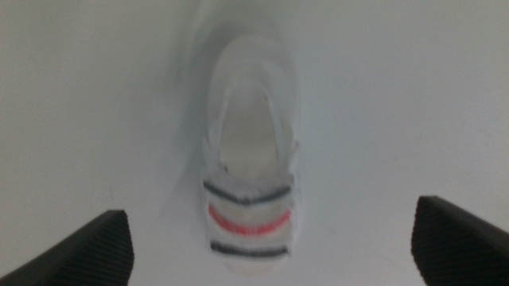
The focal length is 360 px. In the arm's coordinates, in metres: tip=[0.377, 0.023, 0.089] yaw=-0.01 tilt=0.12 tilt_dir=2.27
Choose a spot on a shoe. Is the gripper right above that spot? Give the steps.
Shoe: pixel (251, 191)
Spot straight below the gripper: (275, 156)
Error right in the picture ≈ -0.012 m
Error up in the picture ≈ -0.012 m
Picture right, in the arm's axes = (cos(yaw), sin(yaw)) = (cos(-0.01), sin(-0.01)) = (1.000, -0.010)
Picture up, in the arm's axes = (-sin(yaw), cos(yaw)) = (0.010, 1.000)
Move = error right × picture right + error up × picture up = -0.012 × (1.000, -0.010) + (-0.012) × (0.010, 1.000) = (-0.012, -0.012) m
New position = tip + move = (0.377, 0.023) + (-0.012, -0.012) = (0.365, 0.011) m
Distance to move = √((-0.012)² + (-0.012)²) = 0.017 m
Lined up (within 0.02 m)? 0.017 < 0.02, so yes
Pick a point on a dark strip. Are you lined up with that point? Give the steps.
Dark strip: pixel (227, 249)
Spot straight below the gripper: (275, 156)
Error right in the picture ≈ -0.028 m
Error up in the picture ≈ -0.048 m
Picture right, in the arm's axes = (cos(yaw), sin(yaw)) = (cos(-0.01), sin(-0.01)) = (1.000, -0.010)
Picture up, in the arm's axes = (-sin(yaw), cos(yaw)) = (0.010, 1.000)
Move = error right × picture right + error up × picture up = -0.028 × (1.000, -0.010) + (-0.048) × (0.010, 1.000) = (-0.028, -0.048) m
New position = tip + move = (0.377, 0.023) + (-0.028, -0.048) = (0.349, -0.025) m
Distance to move = √((-0.028)² + (-0.048)²) = 0.056 m
Lined up (within 0.02 m)? 0.056 ≥ 0.02, so no
